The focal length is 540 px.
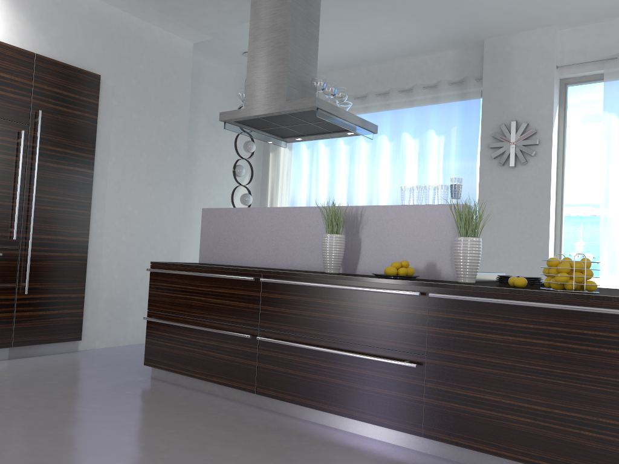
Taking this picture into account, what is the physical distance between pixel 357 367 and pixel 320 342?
0.27 metres

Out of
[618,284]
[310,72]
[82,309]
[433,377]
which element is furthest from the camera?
[618,284]

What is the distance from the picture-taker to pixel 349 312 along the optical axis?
293cm

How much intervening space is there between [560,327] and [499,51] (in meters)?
4.46

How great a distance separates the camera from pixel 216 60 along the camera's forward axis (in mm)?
7157

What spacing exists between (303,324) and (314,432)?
23.4 inches

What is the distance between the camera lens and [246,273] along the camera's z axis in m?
3.40

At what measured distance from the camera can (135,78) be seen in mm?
5239

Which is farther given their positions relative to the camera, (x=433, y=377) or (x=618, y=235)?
(x=618, y=235)

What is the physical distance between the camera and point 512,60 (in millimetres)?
5830

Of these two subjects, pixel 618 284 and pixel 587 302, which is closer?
pixel 587 302

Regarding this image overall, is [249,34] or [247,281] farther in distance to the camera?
[249,34]

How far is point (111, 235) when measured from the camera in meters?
5.06

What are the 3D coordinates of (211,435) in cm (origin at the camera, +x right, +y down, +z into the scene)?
(-51, 105, 278)

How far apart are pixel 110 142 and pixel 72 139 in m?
0.41

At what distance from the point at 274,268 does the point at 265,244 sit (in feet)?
0.76

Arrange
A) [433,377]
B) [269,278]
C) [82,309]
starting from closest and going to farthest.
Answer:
[433,377]
[269,278]
[82,309]

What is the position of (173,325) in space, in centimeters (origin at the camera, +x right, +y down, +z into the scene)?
(-95, 66, 377)

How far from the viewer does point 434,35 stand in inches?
236

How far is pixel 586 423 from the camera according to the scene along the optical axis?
2223mm

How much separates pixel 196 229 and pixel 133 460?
481 cm

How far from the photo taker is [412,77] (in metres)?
6.69

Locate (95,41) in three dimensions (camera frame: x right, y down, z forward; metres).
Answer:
(-1.95, -1.74, 4.89)
